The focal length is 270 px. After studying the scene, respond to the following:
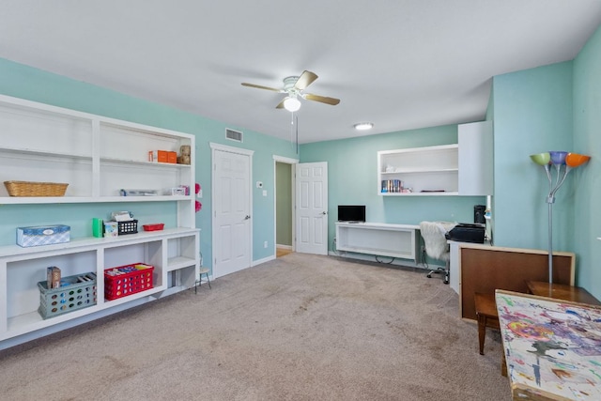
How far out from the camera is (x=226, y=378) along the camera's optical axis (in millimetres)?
1961

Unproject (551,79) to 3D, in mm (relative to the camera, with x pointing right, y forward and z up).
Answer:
(2289, 2492, 1104)

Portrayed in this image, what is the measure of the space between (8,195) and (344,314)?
334 centimetres

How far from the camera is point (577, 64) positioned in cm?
233

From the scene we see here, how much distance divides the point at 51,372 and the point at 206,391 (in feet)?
4.09

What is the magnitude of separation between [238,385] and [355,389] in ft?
2.62

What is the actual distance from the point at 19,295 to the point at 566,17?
480 centimetres

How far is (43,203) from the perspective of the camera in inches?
98.3

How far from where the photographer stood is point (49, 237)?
95.2 inches

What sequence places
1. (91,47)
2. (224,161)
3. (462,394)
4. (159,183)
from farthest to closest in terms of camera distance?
(224,161) → (159,183) → (91,47) → (462,394)

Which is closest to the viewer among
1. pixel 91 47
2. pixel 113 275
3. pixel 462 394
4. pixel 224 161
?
pixel 462 394

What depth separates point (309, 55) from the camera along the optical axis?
231 centimetres

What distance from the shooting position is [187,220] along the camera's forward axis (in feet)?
12.1

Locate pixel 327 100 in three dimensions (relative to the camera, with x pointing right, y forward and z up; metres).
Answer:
(0.27, 2.73, 0.99)

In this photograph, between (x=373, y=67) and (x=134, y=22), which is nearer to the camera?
(x=134, y=22)

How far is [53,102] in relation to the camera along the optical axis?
266cm

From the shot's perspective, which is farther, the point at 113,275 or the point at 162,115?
the point at 162,115

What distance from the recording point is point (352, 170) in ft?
18.5

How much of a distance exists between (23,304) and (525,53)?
193 inches

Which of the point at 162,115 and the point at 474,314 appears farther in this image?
the point at 162,115

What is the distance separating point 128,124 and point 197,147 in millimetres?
1156

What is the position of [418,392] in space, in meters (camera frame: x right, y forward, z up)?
(0.78, 1.82, -1.27)

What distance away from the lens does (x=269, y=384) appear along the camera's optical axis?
1.90 meters
